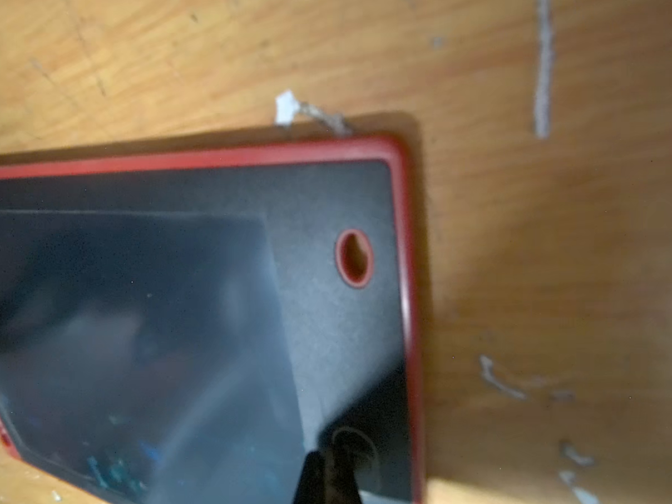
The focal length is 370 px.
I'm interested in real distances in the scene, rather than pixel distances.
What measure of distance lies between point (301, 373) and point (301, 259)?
2.6 centimetres

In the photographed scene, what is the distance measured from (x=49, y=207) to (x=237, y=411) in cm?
7.2

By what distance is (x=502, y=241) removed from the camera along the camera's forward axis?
0.205ft

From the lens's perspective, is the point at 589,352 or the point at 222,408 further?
the point at 222,408

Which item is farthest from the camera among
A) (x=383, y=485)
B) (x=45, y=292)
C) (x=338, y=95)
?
(x=45, y=292)

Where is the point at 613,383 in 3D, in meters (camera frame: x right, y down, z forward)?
(0.048, 0.021, 0.068)

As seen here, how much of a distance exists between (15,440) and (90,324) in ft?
0.383

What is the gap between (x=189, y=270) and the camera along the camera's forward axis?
3.39 inches

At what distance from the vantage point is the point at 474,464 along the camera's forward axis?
0.255ft

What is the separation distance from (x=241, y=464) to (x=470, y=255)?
0.085m

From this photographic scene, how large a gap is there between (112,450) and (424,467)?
4.67 inches

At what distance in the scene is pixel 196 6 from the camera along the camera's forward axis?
6.5 cm

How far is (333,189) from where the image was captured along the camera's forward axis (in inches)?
2.63

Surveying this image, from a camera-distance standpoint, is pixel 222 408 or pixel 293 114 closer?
pixel 293 114

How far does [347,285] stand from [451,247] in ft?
0.064

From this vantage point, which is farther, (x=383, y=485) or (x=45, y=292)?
(x=45, y=292)

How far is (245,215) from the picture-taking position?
7.5cm

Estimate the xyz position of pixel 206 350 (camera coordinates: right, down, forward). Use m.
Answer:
(-0.033, 0.023, 0.093)

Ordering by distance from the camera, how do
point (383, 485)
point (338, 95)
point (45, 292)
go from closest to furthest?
point (338, 95) < point (383, 485) < point (45, 292)

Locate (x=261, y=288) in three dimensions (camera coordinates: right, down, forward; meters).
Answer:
(-0.016, 0.007, 0.080)

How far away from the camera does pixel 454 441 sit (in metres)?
0.077

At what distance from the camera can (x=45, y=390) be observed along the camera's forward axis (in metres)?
0.135

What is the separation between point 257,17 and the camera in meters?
0.063
